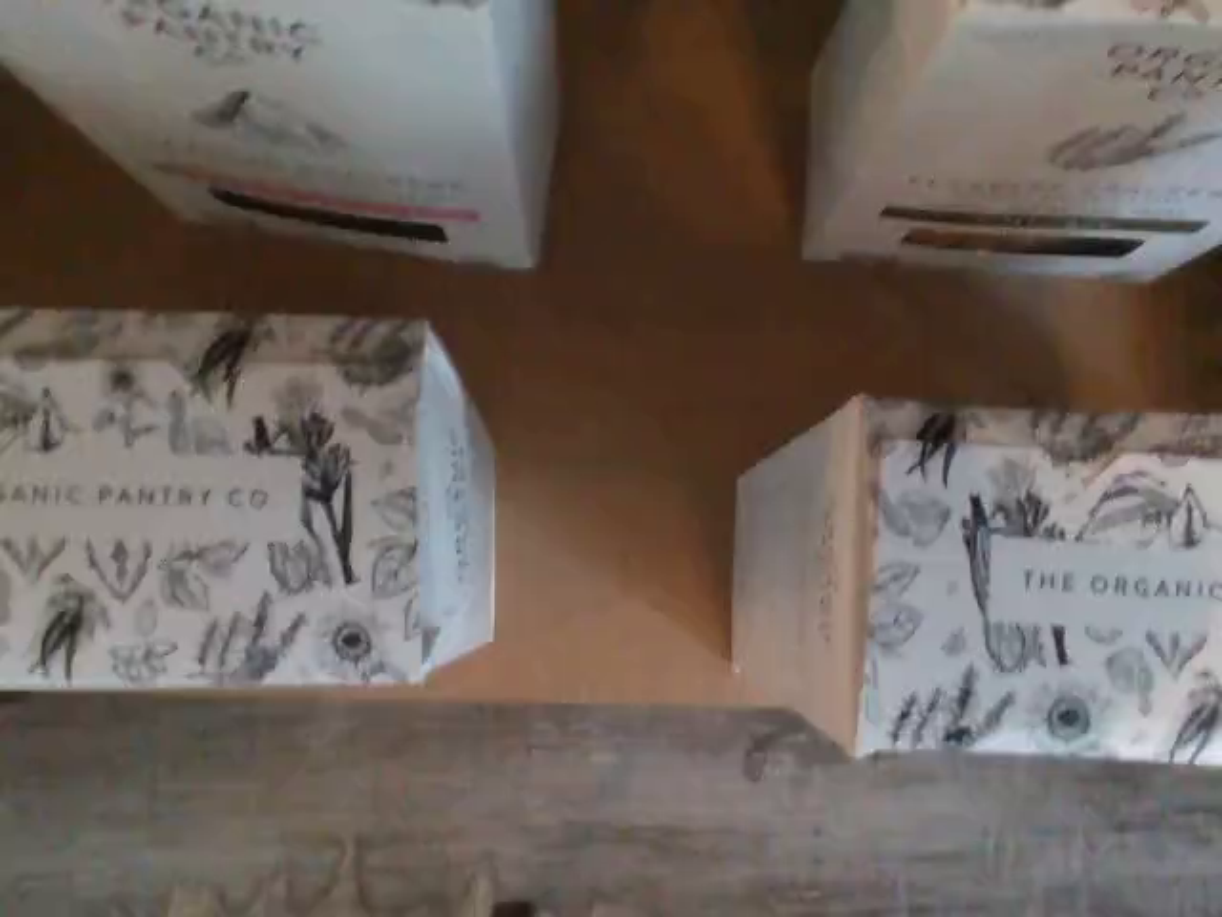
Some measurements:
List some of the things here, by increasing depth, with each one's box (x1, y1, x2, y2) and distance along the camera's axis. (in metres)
white patterned box: [0, 309, 495, 690]; 0.196 m
white patterned box: [733, 397, 1222, 766]; 0.199 m
white patterned box: [0, 0, 558, 267]; 0.274 m
white patterned box: [804, 0, 1222, 281]; 0.284 m

